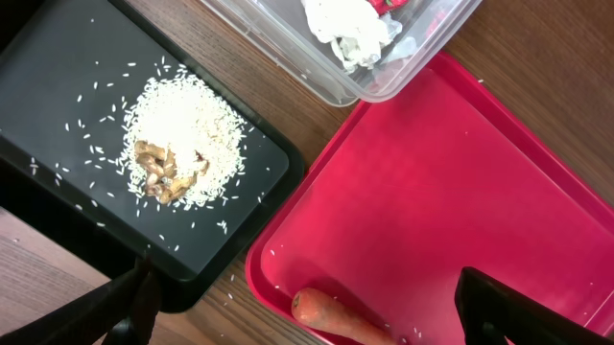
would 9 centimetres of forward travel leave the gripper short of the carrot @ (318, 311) yes
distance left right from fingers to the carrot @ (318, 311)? right by 12 millimetres
